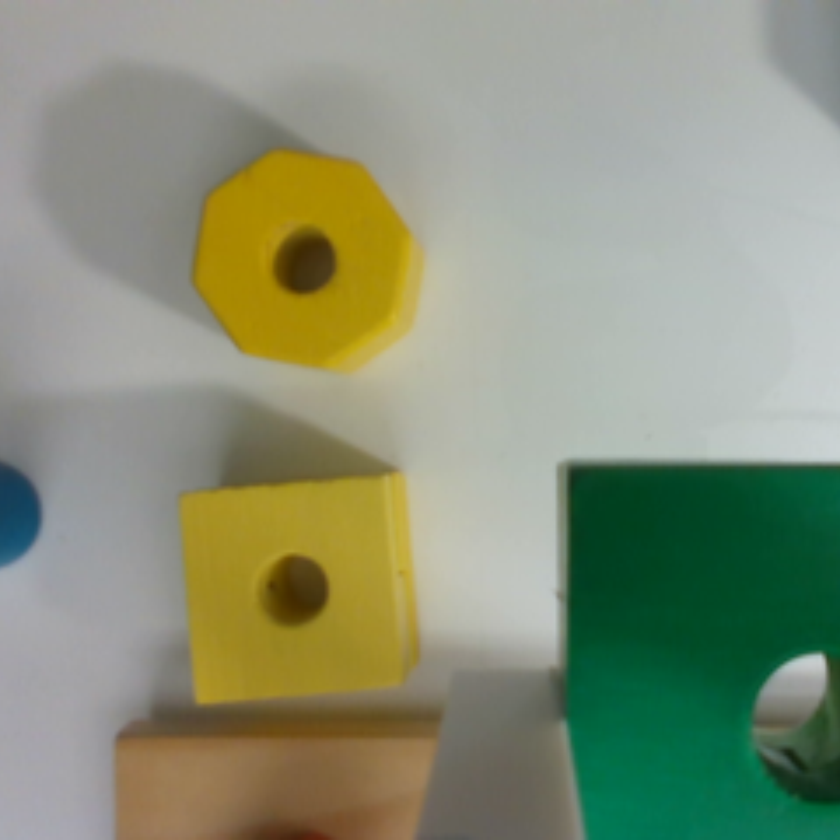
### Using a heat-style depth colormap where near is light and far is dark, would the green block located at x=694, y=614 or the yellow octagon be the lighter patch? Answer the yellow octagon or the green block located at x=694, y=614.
The green block.

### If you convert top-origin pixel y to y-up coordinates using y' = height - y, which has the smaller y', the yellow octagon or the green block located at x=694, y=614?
The green block.

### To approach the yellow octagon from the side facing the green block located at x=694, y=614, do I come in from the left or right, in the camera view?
Right.

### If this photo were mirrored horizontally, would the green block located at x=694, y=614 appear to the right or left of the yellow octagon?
Left.

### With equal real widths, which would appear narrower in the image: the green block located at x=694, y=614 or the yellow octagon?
The yellow octagon.

